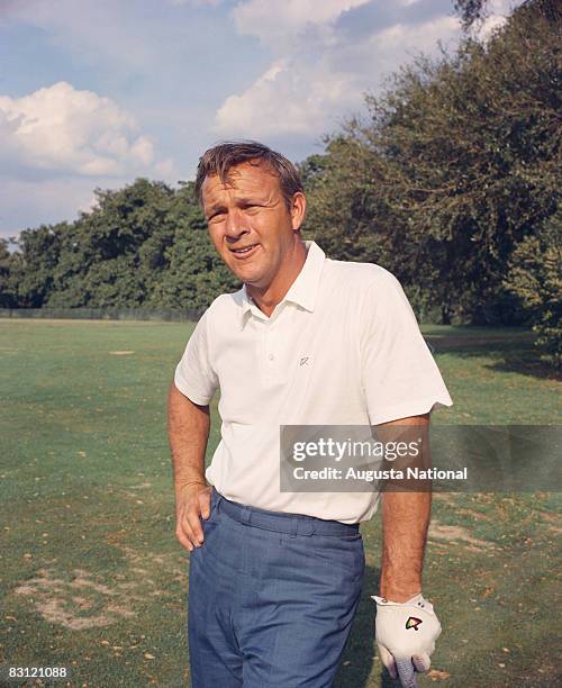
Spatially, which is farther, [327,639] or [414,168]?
[414,168]

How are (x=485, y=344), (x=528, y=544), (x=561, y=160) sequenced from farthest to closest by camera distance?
(x=485, y=344), (x=561, y=160), (x=528, y=544)

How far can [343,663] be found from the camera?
5.07 metres

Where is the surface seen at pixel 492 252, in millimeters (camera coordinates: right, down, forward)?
(6480, -2802, 25047)

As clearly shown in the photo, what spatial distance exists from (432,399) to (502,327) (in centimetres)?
5493

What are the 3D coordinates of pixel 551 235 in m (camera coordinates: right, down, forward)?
(6.90, -2.77, 20.91)

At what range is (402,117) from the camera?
27.1 m

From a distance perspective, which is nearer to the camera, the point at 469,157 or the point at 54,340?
the point at 469,157

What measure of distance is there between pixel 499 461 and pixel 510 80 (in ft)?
50.6

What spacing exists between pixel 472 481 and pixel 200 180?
25.3 ft

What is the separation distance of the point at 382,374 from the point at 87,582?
4707 millimetres

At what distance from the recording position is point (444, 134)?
23938 mm

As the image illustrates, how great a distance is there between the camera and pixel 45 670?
4969 millimetres

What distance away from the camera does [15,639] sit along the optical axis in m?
5.35

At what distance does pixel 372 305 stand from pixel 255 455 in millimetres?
636

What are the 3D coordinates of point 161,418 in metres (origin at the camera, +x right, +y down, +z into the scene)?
(-2.18, 1.36, 14.92)

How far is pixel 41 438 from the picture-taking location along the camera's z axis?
12.7 m

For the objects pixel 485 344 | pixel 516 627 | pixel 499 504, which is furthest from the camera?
pixel 485 344

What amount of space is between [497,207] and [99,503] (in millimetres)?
18119

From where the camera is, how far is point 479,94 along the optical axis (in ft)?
77.2

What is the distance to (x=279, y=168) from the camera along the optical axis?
284cm

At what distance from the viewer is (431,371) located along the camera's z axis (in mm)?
2441

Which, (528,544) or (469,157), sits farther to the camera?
(469,157)
